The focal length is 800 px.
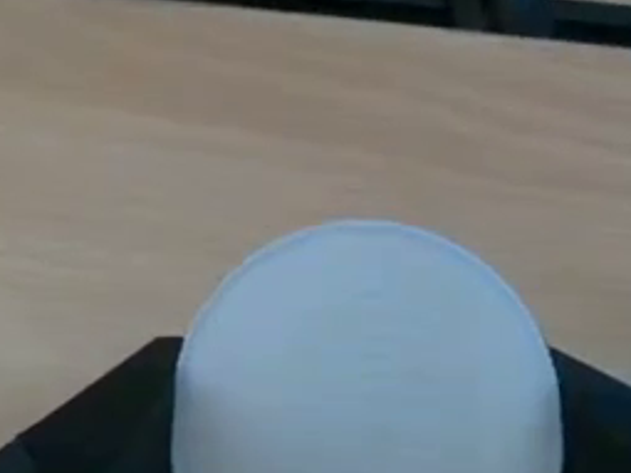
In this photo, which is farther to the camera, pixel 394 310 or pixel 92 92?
pixel 92 92

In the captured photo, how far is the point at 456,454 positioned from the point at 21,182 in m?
0.123

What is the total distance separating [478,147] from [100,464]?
12.8 cm

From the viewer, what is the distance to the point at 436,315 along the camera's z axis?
92 millimetres

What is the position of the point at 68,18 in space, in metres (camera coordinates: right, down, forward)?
(-0.057, -0.050, 0.181)

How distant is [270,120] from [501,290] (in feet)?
0.315

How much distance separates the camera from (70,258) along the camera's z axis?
17.2cm

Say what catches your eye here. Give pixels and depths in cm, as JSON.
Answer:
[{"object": "white cap", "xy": [362, 427], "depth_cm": 9.0}]

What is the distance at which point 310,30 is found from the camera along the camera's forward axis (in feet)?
0.595

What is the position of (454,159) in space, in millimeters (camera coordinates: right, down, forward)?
(30, -17, 177)

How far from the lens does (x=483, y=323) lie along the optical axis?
0.301 feet

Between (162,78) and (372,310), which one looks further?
(162,78)

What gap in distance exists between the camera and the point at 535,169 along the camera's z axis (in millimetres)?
177

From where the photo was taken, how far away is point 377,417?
0.090 meters

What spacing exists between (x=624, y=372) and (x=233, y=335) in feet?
0.356

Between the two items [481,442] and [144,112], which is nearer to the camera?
[481,442]

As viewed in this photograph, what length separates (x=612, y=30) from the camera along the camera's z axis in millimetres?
211

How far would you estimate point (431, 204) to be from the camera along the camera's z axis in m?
0.175
